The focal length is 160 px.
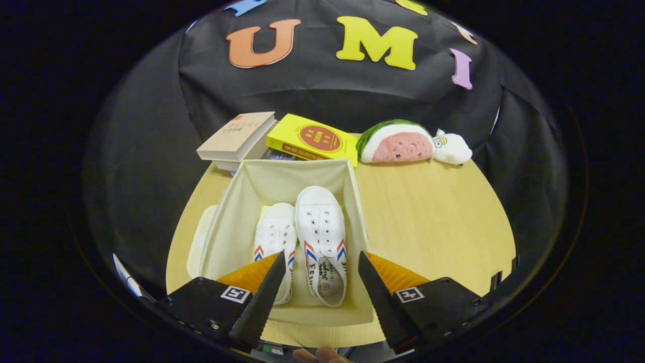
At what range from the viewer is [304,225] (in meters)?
0.226

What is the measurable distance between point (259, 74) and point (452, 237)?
905mm

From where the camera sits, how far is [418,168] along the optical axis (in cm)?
50.5

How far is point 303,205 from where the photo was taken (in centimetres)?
24.4

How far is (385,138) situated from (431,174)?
0.756 ft

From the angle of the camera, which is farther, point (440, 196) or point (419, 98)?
point (419, 98)

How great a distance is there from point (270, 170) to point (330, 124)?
1.609ft

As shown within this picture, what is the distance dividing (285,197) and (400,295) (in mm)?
291

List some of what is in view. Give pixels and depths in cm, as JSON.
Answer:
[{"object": "lid", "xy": [200, 241], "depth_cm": 28.2}, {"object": "open cream fabric storage box", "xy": [230, 222], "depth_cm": 20.7}, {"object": "smaller-looking white canvas shoe", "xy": [274, 240], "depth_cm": 26.5}]

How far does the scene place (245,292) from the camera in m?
0.065

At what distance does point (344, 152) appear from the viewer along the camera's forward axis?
0.457m

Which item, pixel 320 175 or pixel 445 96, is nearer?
pixel 320 175

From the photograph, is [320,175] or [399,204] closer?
[320,175]

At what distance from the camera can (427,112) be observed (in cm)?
58.2

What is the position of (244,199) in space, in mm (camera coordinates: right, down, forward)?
(-148, 28, 263)

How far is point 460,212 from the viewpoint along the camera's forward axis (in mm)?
363

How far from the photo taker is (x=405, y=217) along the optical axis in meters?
0.369

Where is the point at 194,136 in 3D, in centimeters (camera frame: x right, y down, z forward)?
(-67.7, -28.5, 58.0)
